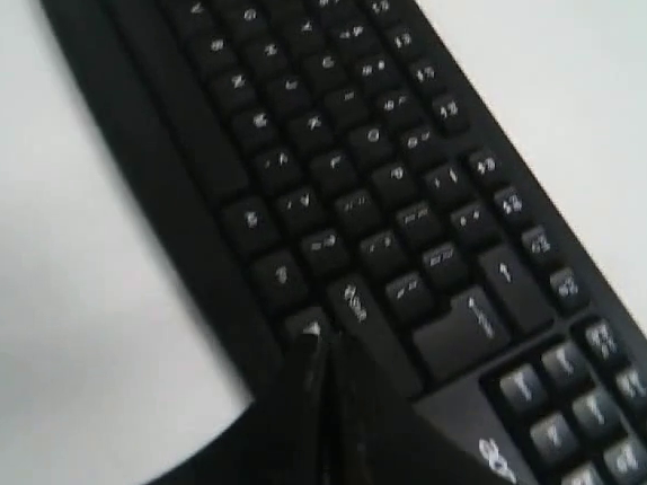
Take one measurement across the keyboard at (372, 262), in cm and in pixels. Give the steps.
True span ≈ 13.9 cm
Edges: (232, 359), (522, 160)
Span in pixels = sqrt((522 - 232)^2 + (359 - 160)^2) = 352 px
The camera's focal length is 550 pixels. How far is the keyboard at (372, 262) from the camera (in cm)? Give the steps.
Depth = focal length * true span / span in pixels = 550 * 13.9 / 352 = 21.7 cm
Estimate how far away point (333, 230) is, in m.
0.203
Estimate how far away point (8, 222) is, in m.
0.204
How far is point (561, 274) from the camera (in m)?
0.211
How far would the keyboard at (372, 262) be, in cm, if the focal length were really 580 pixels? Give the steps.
Depth = focal length * true span / span in pixels = 580 * 13.9 / 352 = 22.9 cm
